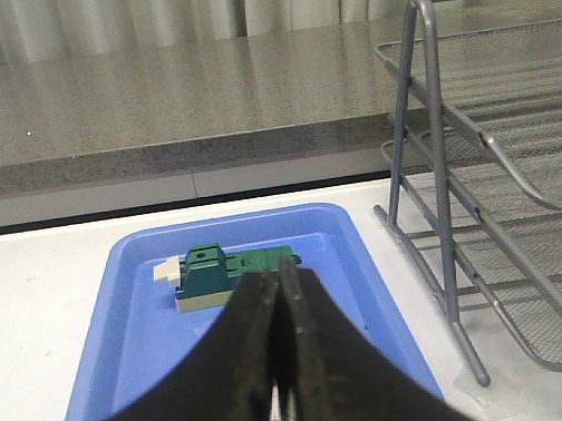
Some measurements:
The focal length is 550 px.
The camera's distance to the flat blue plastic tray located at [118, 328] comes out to 50.9 cm.
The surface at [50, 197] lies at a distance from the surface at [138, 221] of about 11.6 cm.
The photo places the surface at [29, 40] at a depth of 122.9 cm.
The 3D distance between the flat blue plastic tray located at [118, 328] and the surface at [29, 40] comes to 97.0 cm.
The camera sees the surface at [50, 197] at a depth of 70.2 cm.
